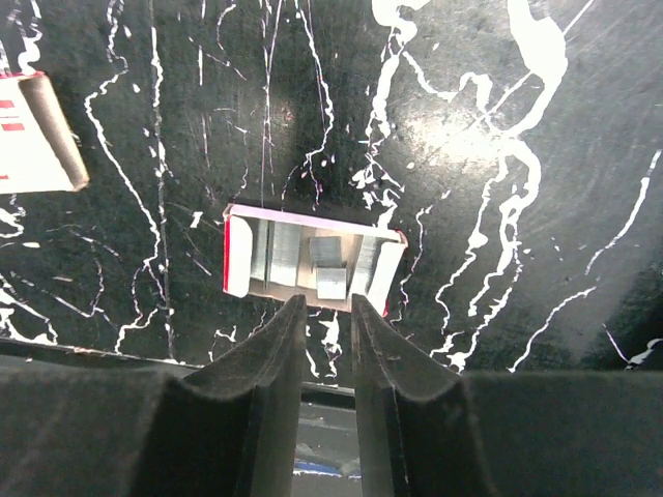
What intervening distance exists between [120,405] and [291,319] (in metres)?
0.086

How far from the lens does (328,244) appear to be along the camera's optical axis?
0.168m

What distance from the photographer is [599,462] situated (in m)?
0.029

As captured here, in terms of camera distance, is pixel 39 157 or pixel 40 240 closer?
pixel 39 157

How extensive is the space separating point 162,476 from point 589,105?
0.517 feet

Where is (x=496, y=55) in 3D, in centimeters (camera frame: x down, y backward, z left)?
(-6.3, -12.8, -5.2)

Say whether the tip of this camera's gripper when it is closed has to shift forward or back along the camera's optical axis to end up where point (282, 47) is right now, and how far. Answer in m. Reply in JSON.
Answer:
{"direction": "back", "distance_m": 0.020}

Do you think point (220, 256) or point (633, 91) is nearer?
point (633, 91)

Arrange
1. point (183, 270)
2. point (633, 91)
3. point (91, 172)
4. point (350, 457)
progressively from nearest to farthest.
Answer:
1. point (633, 91)
2. point (91, 172)
3. point (183, 270)
4. point (350, 457)

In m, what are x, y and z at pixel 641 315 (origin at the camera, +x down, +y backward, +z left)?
(0.028, -0.182, -0.140)

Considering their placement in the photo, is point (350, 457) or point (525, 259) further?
point (350, 457)

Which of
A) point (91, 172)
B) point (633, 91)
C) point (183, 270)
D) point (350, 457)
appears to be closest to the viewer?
point (633, 91)

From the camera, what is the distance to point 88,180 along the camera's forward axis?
0.519ft

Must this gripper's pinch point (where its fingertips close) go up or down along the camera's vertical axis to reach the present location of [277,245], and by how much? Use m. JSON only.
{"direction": "up", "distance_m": 0.023}

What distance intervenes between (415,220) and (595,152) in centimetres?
6.7

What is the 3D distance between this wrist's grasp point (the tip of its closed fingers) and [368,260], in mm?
32

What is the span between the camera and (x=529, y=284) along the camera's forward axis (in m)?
0.175

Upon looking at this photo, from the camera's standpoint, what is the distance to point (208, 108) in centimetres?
14.1

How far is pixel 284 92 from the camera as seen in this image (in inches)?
5.40

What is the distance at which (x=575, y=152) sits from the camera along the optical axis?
0.143m

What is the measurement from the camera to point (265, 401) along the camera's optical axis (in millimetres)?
68

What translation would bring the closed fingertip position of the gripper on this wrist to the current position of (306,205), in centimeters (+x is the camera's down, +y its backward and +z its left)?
(-3.8, -1.1, 0.9)

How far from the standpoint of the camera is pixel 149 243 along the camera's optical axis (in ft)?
0.568

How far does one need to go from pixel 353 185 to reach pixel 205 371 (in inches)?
3.73

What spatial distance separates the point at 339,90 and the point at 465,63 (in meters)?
0.041

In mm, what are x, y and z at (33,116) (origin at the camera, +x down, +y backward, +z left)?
(-45, -134, 99)

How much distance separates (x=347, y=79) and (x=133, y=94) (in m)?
0.074
